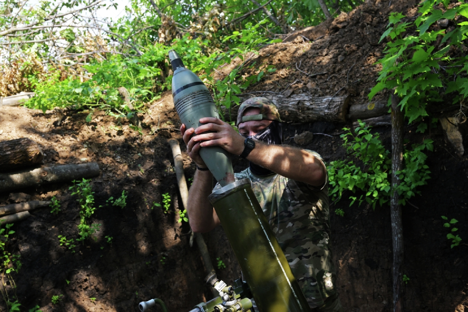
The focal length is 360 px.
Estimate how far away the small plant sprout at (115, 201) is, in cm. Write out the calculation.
Edges: (106, 201), (126, 201)
Real span ≈ 27.0 cm
Apparent span = 126 − 106 = 20 px
Depth = focal length × real span / apparent span = 360 × 27.0 / 20 = 486.0 cm
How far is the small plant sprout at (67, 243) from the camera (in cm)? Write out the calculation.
Edges: (58, 236), (75, 247)
Real span ≈ 24.7 cm
Apparent span = √((75 − 58)² + (247 − 236)²) = 20 px
Depth = focal length × real span / apparent span = 360 × 24.7 / 20 = 444.6 cm
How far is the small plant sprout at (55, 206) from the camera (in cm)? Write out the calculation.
Edges: (53, 195), (56, 214)
Real span ≈ 23.8 cm
Apparent span = √((56 − 53)² + (214 − 195)²) = 19 px
Depth = focal length × real span / apparent span = 360 × 23.8 / 19 = 450.9 cm
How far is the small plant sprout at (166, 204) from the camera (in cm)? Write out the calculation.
Edges: (166, 192), (166, 213)
Real span ≈ 30.3 cm
Apparent span = 213 − 192 = 21 px
Depth = focal length × real span / apparent span = 360 × 30.3 / 21 = 519.4 cm
